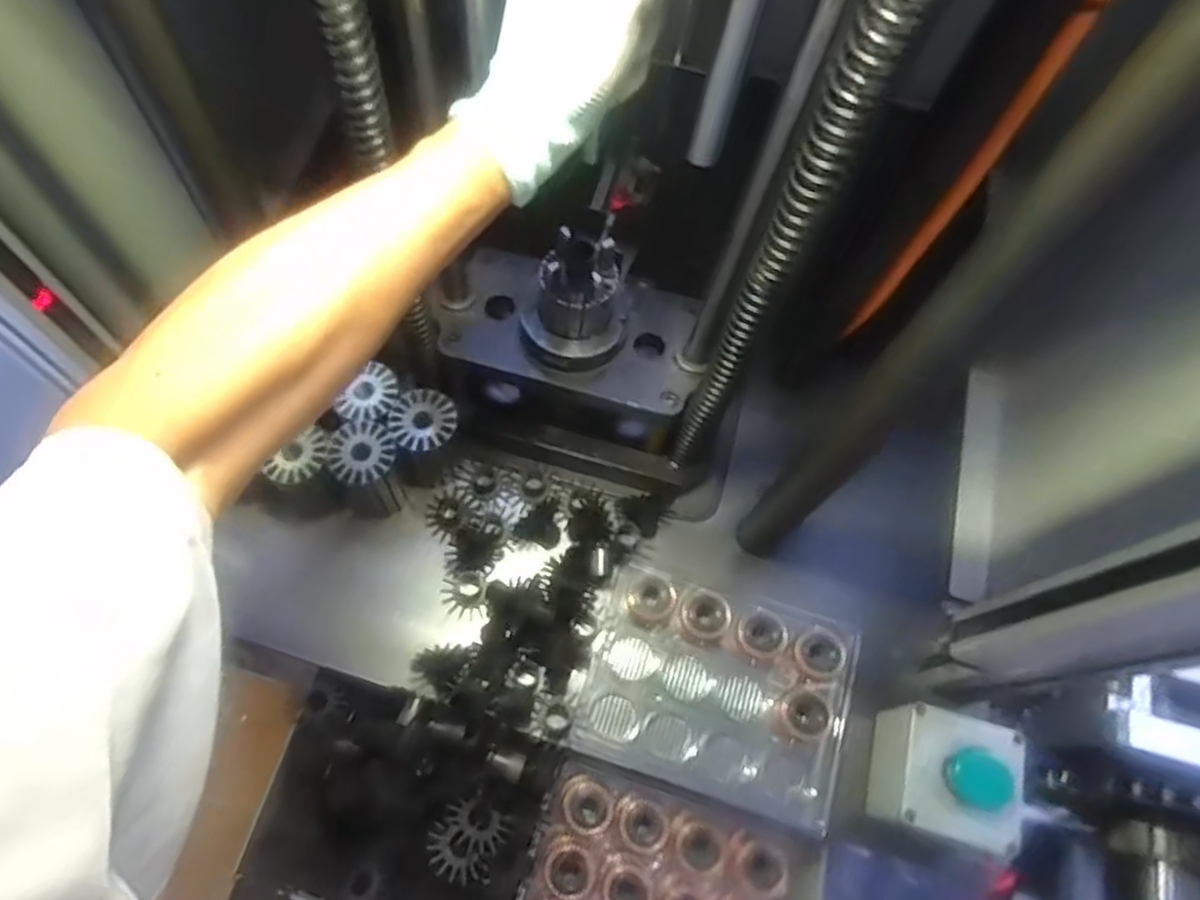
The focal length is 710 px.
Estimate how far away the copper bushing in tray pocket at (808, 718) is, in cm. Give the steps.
Opposite edges: (780, 714), (831, 714)
True span ≈ 3.8 cm
Span in pixels = 831 - 780 = 51 px
Distance from the camera = focal length × true span / span in pixels = 710 × 3.8 / 51 = 52.9 cm
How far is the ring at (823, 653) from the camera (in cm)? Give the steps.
Opposite edges: (820, 627), (820, 680)
True span ≈ 4.1 cm
Span in pixels = 680 - 627 = 53 px
Distance from the camera = focal length × true span / span in pixels = 710 × 4.1 / 53 = 54.9 cm
